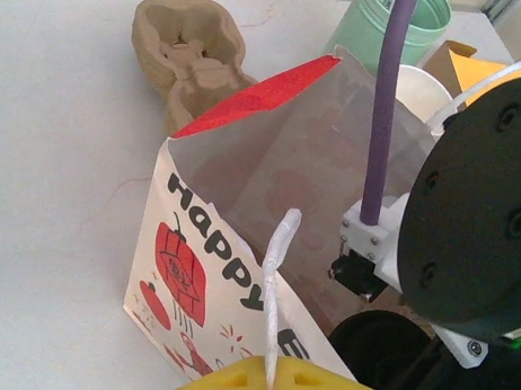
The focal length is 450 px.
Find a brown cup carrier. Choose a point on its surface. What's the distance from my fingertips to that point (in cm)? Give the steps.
Where the fingertips would meet: pixel (272, 380), depth ~ 9.4 cm
Brown cup carrier: pixel (187, 41), depth ~ 49.6 cm
Forward = object depth - fingertip depth = 49.6 - 9.4 = 40.2 cm
Right of the fingertips ~ -8.8 cm
Down from the fingertips ~ -23.1 cm
Distance = sqrt(forward**2 + right**2 + down**2) = sqrt(40.2**2 + (-8.8)**2 + (-23.1)**2) = 47.2 cm
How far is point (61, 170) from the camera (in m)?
0.425
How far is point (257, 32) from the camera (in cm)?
60.1
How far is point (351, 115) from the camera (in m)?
0.233
